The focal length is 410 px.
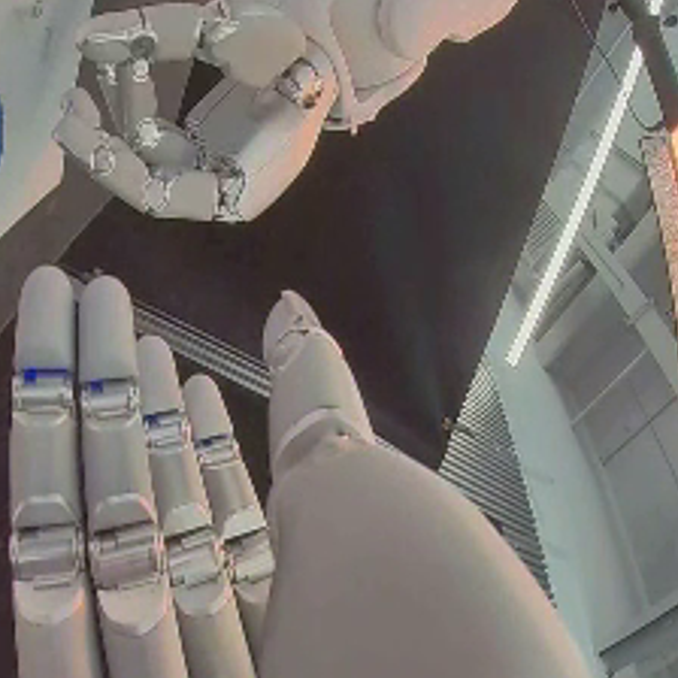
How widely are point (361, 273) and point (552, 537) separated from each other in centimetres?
140.7

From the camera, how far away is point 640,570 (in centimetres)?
193.2

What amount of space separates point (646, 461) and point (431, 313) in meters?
2.038

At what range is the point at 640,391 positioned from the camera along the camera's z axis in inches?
88.61

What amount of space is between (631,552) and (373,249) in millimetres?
2337

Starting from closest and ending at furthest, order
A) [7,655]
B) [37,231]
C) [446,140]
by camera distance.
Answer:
[37,231] → [7,655] → [446,140]

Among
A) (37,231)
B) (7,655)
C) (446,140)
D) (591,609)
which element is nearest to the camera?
(37,231)

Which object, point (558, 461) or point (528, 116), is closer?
point (528, 116)

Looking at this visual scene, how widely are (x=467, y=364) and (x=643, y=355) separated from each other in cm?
192.1

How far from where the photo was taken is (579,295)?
2.824m

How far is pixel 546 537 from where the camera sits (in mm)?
1634

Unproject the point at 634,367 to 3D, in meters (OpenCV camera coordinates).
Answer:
(1.960, 0.060, 2.320)

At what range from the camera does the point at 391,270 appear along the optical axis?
1082 mm

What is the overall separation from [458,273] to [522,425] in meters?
1.306

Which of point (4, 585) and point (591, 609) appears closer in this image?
point (4, 585)

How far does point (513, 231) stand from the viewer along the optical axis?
109.0cm

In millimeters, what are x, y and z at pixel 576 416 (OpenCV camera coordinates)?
(1734, 384, 2663)

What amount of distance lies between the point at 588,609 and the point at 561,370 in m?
1.657

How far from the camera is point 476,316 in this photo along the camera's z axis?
1157mm

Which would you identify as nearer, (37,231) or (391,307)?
(37,231)

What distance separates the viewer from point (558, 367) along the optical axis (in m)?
2.916

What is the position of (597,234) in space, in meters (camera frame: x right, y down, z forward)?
(1.882, -0.697, 2.680)

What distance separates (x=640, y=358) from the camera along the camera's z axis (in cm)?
228.0
